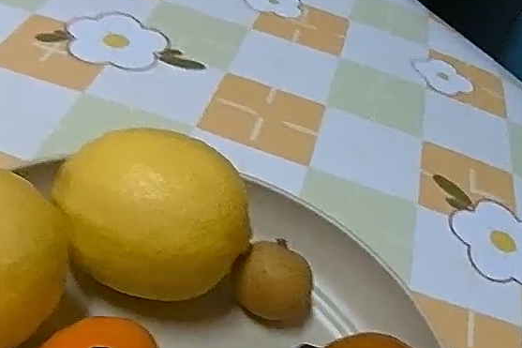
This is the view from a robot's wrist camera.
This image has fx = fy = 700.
open gripper how much for the small brown fruit located at (273, 279) in metres? No need to be exact. Use a full sentence.
The estimated width of the small brown fruit located at (273, 279) is 0.03 m.
depth of the small brown fruit located at (273, 279)
Measure in metres. No need to be exact. Use a full sentence.
In this image, the depth of the small brown fruit located at (273, 279) is roughly 0.23 m.
